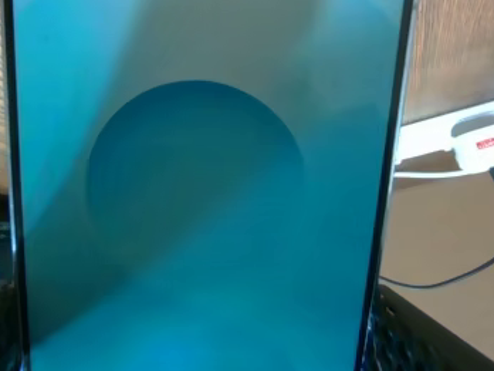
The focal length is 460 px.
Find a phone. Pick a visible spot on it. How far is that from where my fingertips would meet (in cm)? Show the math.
Where the fingertips would meet: at (190, 306), depth ≈ 9.5 cm
Phone: at (209, 36), depth ≈ 7.0 cm
Ahead = object depth - fingertip depth = 7.0 - 9.5 = -2.5 cm
Right of the fingertips ≈ 0.3 cm
Down from the fingertips ≈ -5.0 cm
Straight-line distance = √(ahead² + right² + down²) = √((-2.5)² + 0.3² + (-5.0)²) = 5.6 cm
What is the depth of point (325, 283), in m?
0.083
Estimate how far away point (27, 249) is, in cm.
8.1
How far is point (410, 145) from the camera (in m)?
0.469
